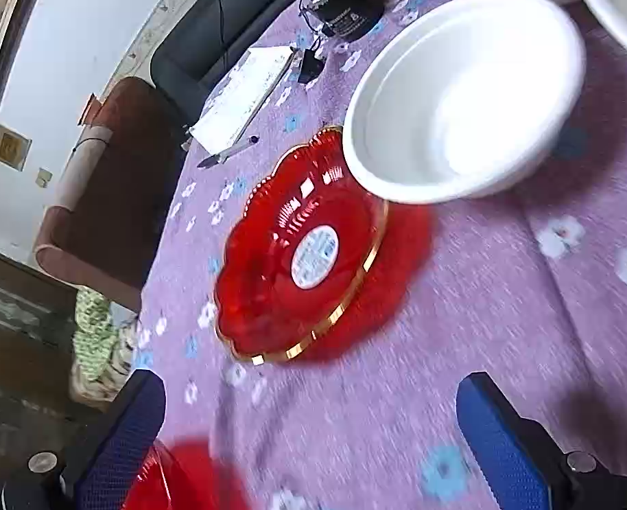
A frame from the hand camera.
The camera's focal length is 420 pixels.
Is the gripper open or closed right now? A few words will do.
It is open.
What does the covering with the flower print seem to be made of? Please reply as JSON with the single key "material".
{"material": "fabric"}
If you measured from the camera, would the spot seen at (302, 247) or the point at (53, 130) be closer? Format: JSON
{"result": "spot seen at (302, 247)"}
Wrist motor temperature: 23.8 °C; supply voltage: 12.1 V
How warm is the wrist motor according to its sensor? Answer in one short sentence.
The wrist motor is at 23.8 °C.
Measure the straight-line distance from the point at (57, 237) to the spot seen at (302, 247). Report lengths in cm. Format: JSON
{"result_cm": 121.9}
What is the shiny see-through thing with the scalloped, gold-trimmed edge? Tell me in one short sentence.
It is a red dish.
